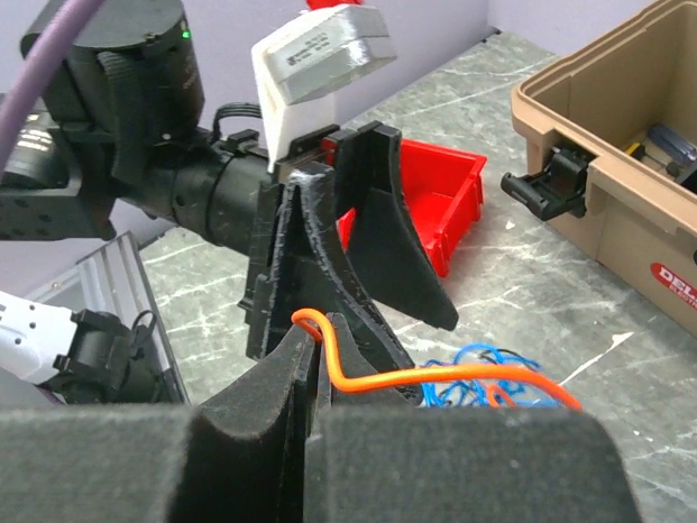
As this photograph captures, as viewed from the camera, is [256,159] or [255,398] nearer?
[255,398]

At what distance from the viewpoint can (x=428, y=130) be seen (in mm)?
725

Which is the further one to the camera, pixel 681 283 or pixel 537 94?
pixel 537 94

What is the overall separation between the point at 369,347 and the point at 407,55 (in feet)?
2.33

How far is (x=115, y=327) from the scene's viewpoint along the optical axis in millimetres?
500

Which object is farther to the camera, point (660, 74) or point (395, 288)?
point (660, 74)

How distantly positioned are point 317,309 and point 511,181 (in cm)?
27.0

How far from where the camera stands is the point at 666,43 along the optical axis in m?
0.51

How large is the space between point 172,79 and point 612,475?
0.740ft

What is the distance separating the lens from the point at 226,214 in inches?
9.63

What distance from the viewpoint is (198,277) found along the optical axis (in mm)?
677

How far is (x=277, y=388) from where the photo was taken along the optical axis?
8.5 cm

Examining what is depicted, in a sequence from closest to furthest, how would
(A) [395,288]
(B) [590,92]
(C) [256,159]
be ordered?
(C) [256,159], (A) [395,288], (B) [590,92]

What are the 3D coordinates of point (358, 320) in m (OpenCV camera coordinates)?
(0.004, 0.026, 0.216)

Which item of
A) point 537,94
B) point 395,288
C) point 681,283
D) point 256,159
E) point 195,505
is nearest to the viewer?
point 195,505

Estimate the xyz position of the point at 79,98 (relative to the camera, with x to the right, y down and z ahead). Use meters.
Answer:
(-0.122, -0.074, 0.216)

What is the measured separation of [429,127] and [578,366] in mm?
408

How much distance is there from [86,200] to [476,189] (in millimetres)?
415

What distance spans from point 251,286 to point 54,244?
2.036 feet

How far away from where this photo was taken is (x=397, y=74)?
82.7 centimetres

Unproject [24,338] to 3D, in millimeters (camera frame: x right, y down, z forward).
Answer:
(-291, 69, 428)

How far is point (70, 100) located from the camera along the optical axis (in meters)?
0.22

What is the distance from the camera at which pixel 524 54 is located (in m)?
0.77
